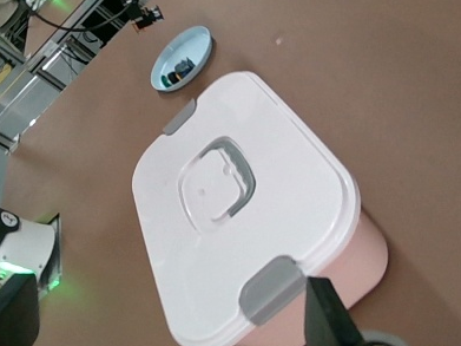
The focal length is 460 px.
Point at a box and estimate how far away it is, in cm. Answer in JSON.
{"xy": [248, 206], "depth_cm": 47.3}
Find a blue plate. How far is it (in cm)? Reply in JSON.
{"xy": [193, 44], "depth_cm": 108.5}
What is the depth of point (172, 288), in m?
0.480
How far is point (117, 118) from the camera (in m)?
1.152
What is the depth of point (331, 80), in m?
0.721
